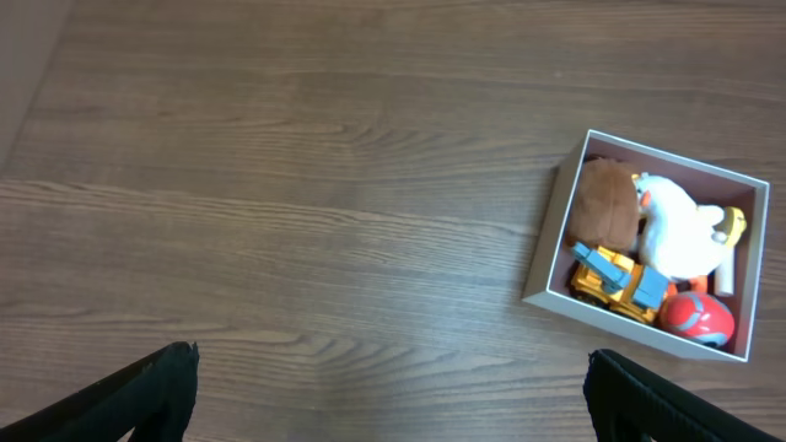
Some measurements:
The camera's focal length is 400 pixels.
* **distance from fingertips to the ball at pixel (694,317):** 16.3 in.
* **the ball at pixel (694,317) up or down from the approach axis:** Down.
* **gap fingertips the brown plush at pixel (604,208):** 15.5 in.
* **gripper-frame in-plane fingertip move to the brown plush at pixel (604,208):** Right 8.6 in / down 3.9 in.
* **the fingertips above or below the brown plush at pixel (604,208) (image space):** Below.
